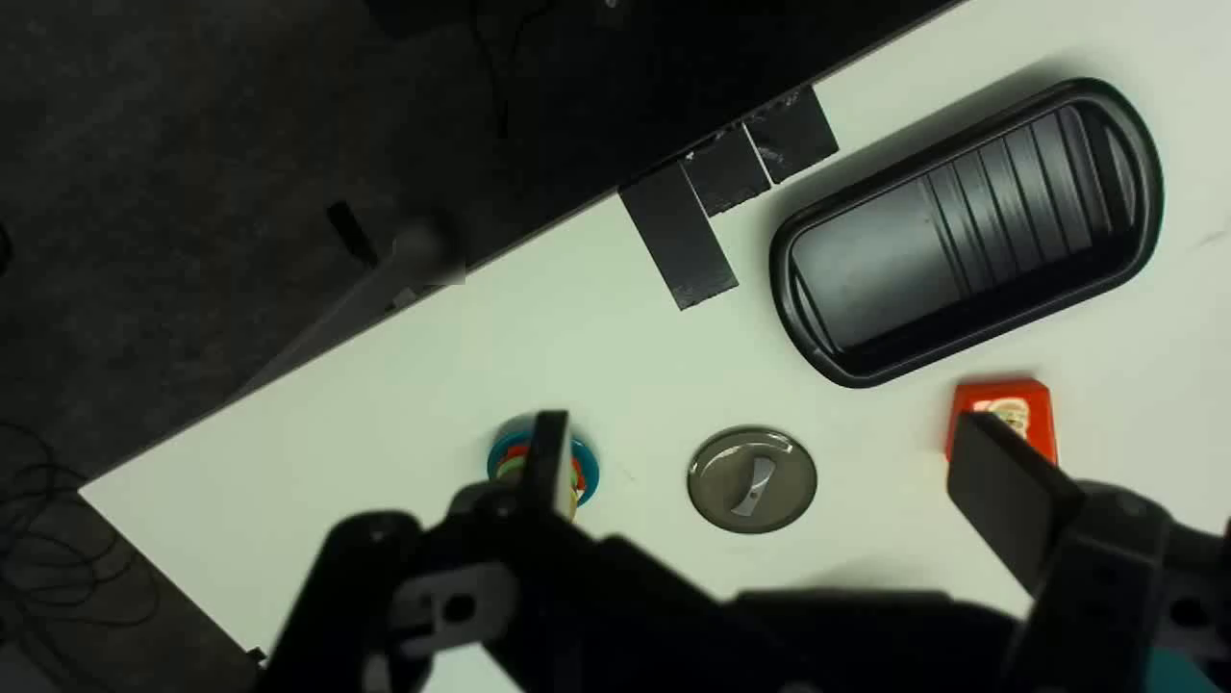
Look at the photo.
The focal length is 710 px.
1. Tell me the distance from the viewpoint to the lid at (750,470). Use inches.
Approx. 24.2 inches.
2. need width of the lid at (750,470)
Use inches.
Approx. 4.4 inches.
